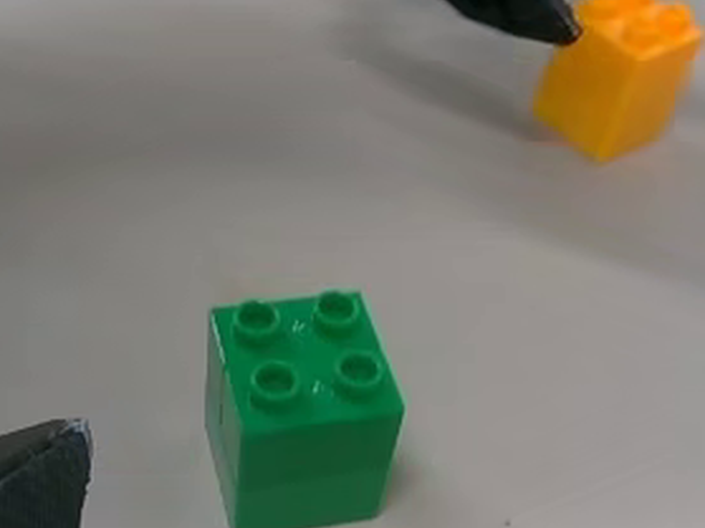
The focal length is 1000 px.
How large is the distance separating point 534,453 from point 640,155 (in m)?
0.120

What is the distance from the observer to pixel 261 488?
7.21 inches

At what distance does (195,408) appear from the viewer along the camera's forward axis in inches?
8.41

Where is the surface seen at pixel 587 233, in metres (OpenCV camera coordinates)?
(0.063, -0.008, 0.269)

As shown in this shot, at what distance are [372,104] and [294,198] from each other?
4.9cm

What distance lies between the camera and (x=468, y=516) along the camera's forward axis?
7.98 inches

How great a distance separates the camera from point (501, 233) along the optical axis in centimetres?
26.3

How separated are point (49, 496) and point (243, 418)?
0.279 ft

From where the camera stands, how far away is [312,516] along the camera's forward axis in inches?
7.64

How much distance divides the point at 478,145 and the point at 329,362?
125 mm

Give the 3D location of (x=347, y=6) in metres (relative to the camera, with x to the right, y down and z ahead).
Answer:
(-0.002, -0.083, 0.333)

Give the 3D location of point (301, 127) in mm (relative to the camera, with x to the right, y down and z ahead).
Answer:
(-14, -38, 285)

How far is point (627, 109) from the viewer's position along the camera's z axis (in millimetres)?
281

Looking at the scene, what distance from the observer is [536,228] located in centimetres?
26.7

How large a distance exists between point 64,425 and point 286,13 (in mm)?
246

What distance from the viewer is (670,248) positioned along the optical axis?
26.9 cm

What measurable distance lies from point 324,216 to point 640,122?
3.87 inches

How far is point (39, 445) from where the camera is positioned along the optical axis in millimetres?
90
